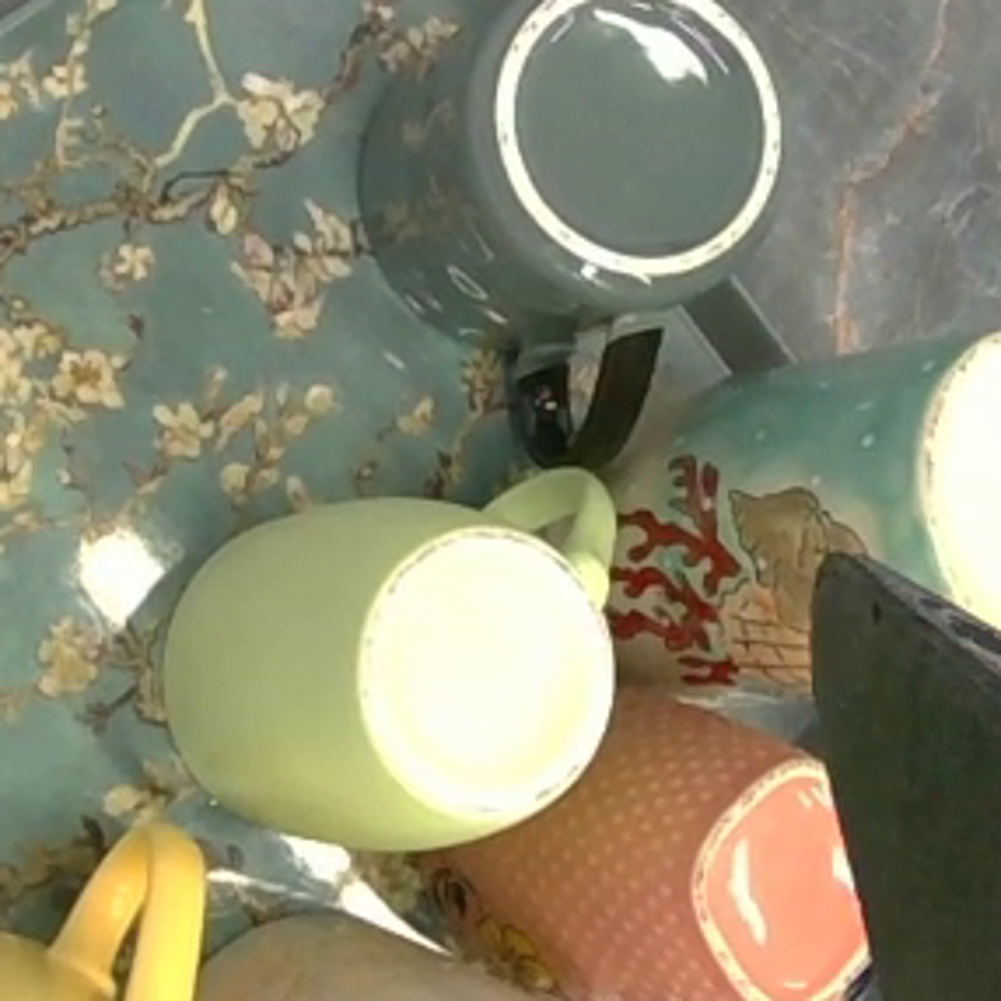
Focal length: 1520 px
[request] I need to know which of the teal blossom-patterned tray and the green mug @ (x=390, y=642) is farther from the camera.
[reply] The teal blossom-patterned tray, it's more distant.
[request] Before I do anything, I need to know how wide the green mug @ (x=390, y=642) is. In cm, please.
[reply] Around 7.1 centimeters across.
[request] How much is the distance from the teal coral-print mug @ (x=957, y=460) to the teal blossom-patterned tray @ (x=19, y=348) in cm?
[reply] That's roughly 22.1 centimeters.
